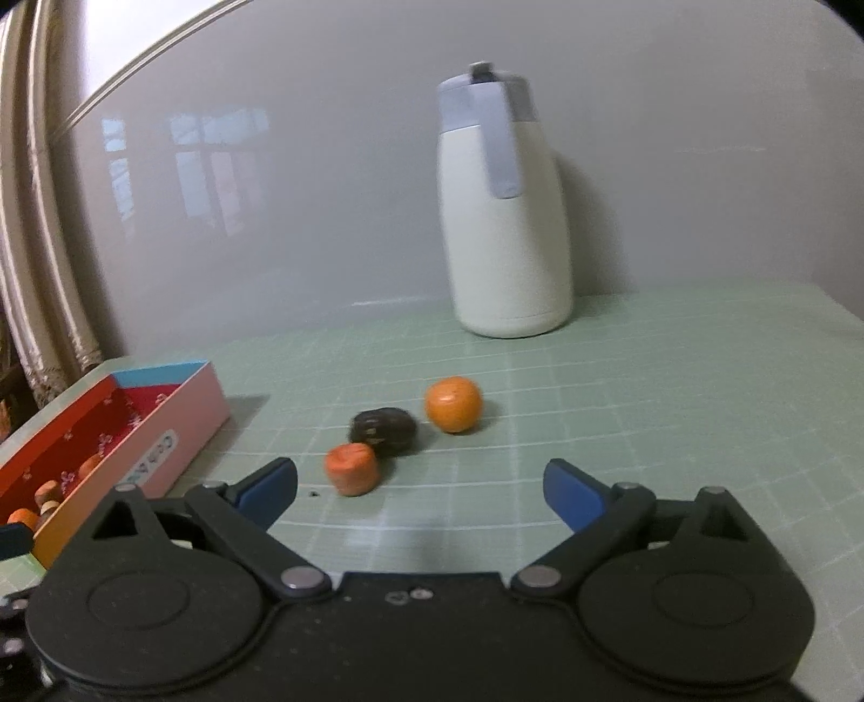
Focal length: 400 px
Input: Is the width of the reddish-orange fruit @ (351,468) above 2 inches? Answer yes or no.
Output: no
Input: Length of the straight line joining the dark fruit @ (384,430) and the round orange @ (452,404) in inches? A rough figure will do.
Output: 2
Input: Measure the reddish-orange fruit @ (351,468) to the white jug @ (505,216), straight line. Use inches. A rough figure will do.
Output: 10
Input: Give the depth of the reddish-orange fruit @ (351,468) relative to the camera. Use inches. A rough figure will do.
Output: 9
